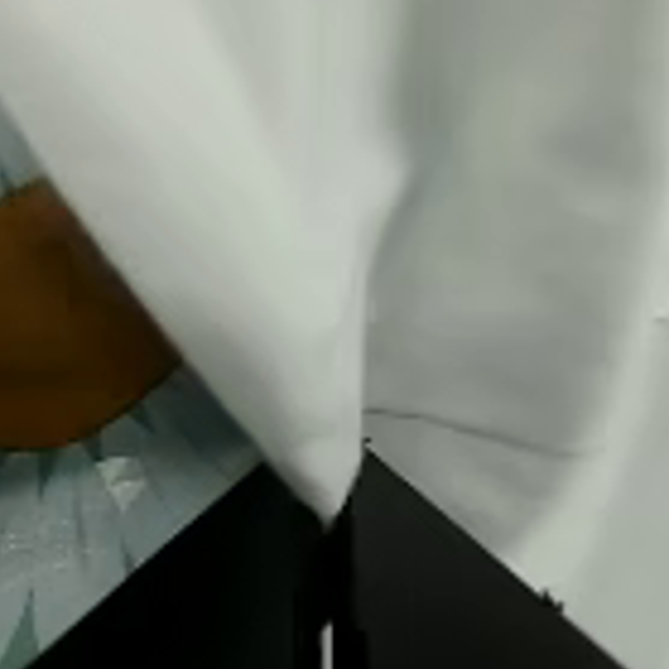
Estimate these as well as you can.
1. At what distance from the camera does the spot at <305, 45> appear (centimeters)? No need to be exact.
Approximately 12cm.
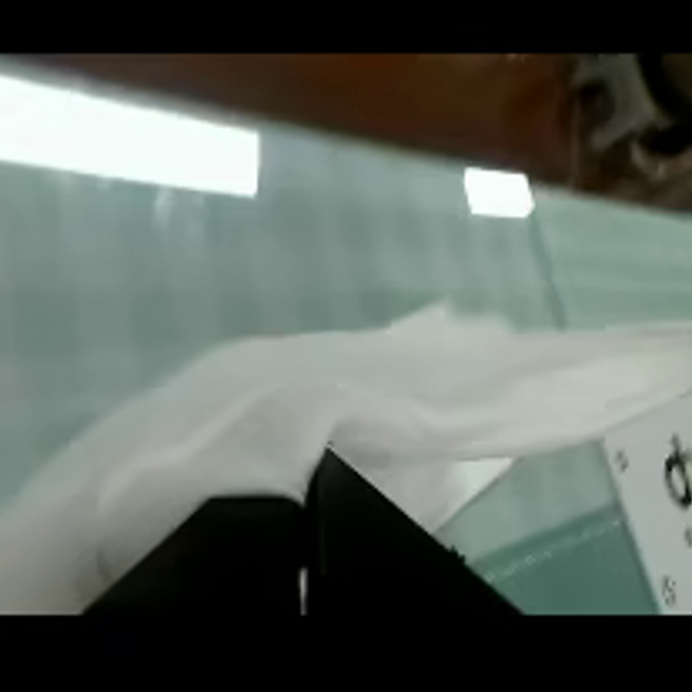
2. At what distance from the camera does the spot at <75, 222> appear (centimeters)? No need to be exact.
Approximately 50cm.
